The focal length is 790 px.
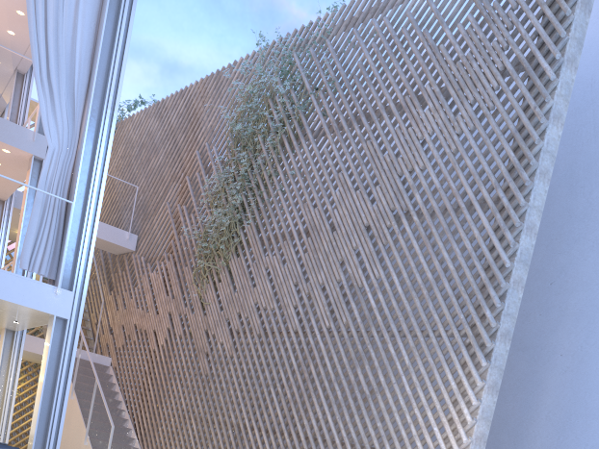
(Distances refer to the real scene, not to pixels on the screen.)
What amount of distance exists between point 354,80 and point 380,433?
273 cm

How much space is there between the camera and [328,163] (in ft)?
22.0

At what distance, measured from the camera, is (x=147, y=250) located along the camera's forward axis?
30.5 feet

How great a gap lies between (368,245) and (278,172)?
5.20 feet

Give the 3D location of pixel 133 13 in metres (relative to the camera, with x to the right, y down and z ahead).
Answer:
(-0.95, -1.10, 5.74)

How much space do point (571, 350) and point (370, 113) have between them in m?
2.20

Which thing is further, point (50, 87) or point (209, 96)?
point (209, 96)

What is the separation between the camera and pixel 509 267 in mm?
4827

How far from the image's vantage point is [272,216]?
715 cm

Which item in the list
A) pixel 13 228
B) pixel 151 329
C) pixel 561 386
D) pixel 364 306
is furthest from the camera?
pixel 13 228

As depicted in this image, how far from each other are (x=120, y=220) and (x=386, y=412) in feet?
18.9

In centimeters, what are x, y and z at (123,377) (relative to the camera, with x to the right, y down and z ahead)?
(-189, 151, 879)

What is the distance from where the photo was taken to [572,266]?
226 inches

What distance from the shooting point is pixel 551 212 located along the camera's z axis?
6.17m

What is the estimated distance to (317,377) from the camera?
5.92 metres

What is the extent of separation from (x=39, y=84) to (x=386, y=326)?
244 centimetres

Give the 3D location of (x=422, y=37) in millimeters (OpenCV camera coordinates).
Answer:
(823, -1121, 6205)

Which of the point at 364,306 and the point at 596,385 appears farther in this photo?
the point at 364,306

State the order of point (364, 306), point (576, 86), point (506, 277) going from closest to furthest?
1. point (506, 277)
2. point (364, 306)
3. point (576, 86)

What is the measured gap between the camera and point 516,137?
5.09 meters

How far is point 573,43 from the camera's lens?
205 inches

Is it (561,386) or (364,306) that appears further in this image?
(364,306)

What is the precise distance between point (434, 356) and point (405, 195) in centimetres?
158
